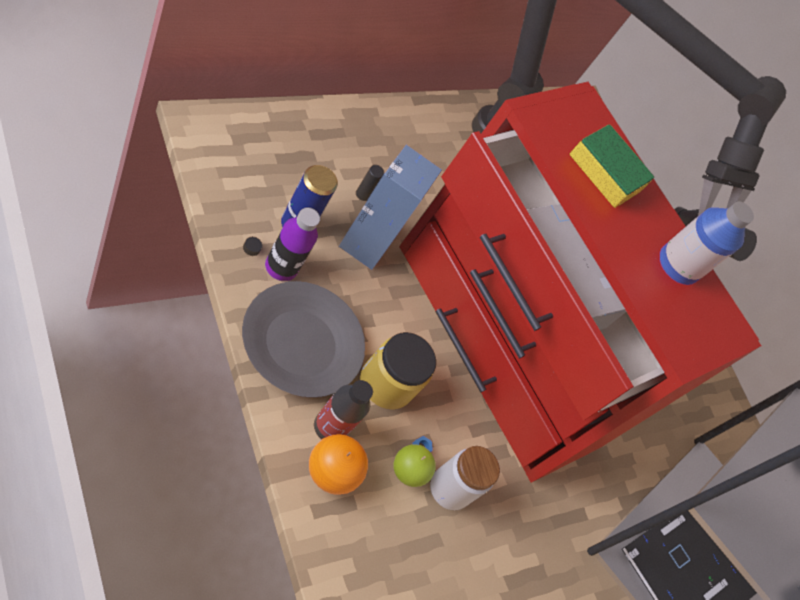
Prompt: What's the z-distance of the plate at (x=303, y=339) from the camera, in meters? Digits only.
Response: 1.47

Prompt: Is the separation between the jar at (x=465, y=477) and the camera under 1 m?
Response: no

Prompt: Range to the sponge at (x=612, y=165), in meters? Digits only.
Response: 1.28

